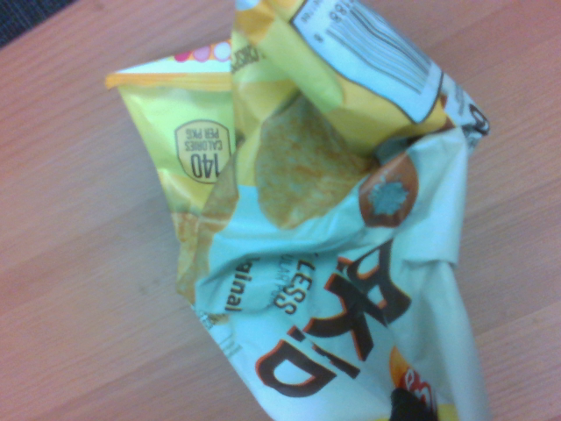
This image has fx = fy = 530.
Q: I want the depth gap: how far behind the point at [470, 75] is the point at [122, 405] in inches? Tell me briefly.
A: Depth difference is 1.1 in.
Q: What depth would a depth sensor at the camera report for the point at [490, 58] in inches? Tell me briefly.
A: Looks like 6.4 in.
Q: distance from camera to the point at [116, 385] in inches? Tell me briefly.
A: Roughly 7.5 in.
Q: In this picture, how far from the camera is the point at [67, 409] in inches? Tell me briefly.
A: It's about 7.6 in away.
